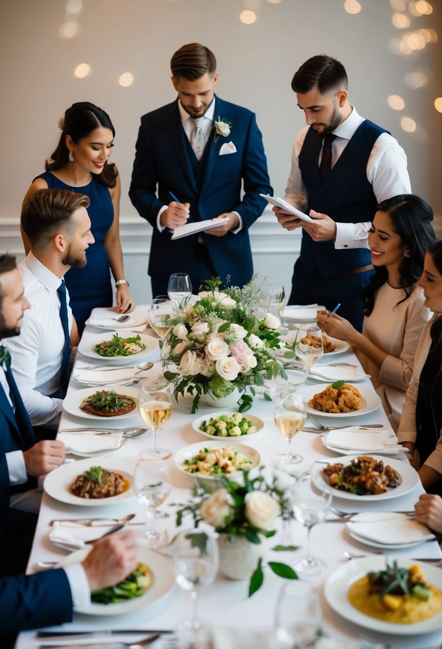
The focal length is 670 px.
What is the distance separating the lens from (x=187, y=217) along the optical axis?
10.7ft

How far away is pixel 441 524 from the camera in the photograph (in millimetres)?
1364

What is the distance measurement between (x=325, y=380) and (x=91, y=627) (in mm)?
1294

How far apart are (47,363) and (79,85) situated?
242cm

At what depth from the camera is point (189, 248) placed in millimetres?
3543

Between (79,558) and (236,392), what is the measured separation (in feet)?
2.75

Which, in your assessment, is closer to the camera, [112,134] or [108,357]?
[108,357]

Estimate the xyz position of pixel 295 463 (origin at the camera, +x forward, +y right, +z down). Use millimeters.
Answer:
(1666, 185, 347)

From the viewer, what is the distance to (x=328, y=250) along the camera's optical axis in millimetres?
3248

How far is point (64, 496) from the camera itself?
1494 mm

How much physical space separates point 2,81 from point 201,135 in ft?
5.02

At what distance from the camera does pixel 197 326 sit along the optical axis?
190 centimetres

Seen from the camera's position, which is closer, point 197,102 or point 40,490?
point 40,490

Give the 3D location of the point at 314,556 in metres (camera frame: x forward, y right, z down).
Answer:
(1.31, 0.18, 0.46)

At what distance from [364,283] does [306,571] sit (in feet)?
7.03

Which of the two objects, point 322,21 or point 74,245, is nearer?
point 74,245

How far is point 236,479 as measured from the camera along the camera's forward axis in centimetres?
155

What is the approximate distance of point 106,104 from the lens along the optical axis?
4254 millimetres

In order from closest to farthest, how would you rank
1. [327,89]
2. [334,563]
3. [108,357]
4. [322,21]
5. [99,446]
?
1. [334,563]
2. [99,446]
3. [108,357]
4. [327,89]
5. [322,21]

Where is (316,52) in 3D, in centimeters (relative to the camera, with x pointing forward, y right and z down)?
(425, 61, -173)

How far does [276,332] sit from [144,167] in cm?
185

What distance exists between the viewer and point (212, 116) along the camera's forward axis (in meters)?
3.45

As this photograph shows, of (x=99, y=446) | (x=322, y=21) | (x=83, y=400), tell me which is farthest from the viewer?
(x=322, y=21)
